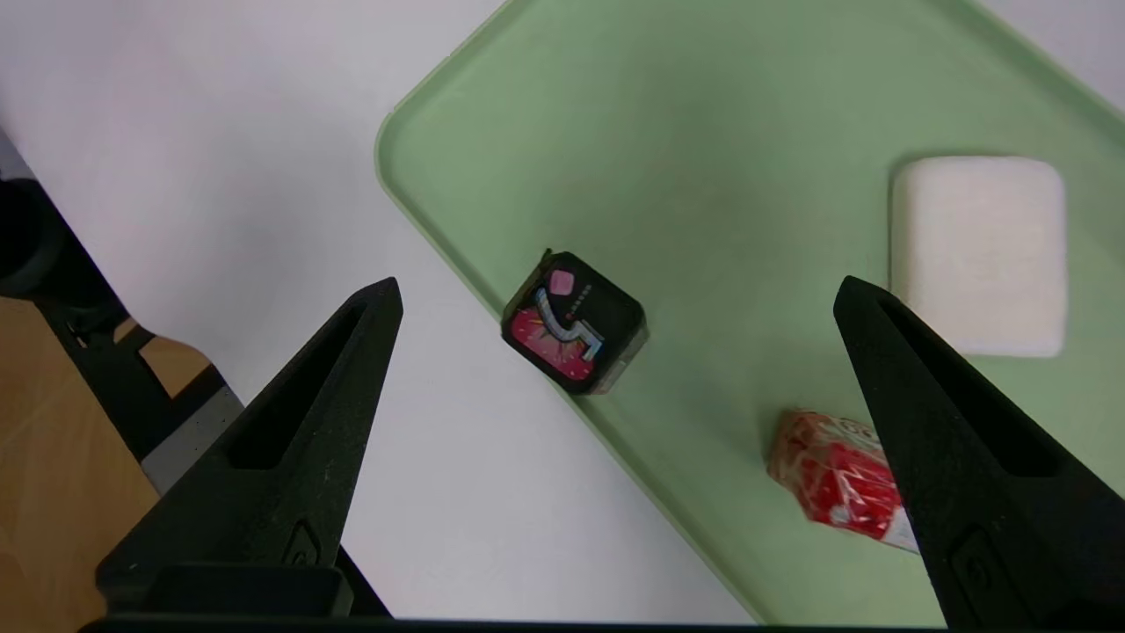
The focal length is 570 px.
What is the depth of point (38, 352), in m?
1.24
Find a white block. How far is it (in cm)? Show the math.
Pixel: (978, 205)
Endpoints: (979, 156), (979, 353)
Span in pixels = 353 - 156 = 197 px
True span ≈ 8.4 cm
Distance = focal length · true span / span in pixels = 570 · 8.4 / 197 = 24.3 cm
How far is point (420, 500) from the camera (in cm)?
29.3
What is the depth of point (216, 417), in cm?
43.3
